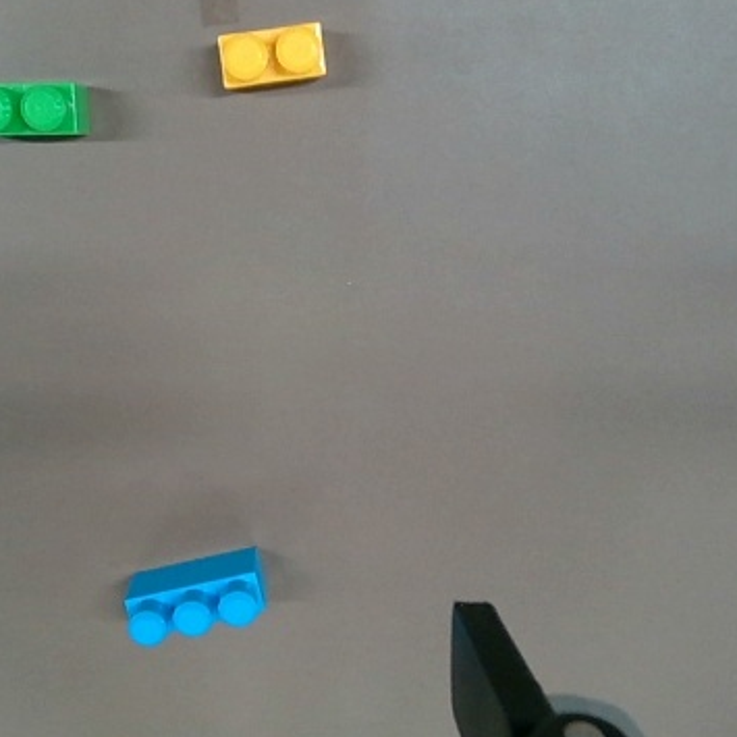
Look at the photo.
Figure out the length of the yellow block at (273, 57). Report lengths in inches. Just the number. 2.4
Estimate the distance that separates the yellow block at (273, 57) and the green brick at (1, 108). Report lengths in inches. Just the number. 6.5
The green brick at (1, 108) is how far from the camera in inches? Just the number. 18.6
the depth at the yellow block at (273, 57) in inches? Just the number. 19.1
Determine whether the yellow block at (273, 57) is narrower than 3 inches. yes
